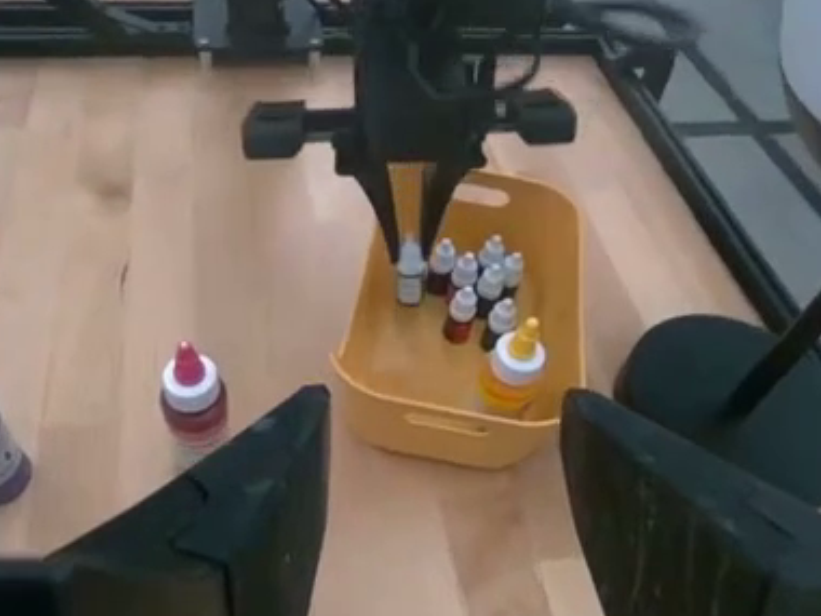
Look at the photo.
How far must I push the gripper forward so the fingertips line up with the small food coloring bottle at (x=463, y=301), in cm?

Close to 35 centimeters.

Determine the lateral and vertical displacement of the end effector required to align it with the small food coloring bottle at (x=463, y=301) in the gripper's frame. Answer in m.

Move 0.04 meters right and 0.10 meters down.

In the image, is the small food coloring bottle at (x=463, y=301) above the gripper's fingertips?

Yes.

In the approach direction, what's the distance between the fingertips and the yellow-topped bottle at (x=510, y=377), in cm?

25 centimeters ahead.

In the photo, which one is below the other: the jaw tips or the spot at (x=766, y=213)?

The jaw tips appear below the spot at (x=766, y=213) in the photo.

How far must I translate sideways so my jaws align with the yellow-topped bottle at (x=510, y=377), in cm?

6 centimeters right.

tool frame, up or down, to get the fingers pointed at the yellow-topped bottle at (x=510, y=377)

Go down.

